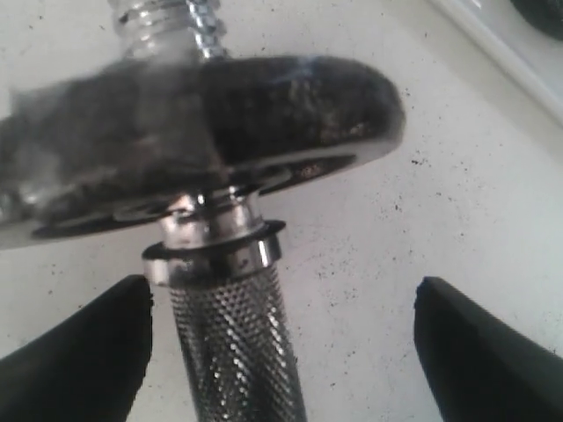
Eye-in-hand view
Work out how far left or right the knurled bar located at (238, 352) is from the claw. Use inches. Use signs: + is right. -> -0.4
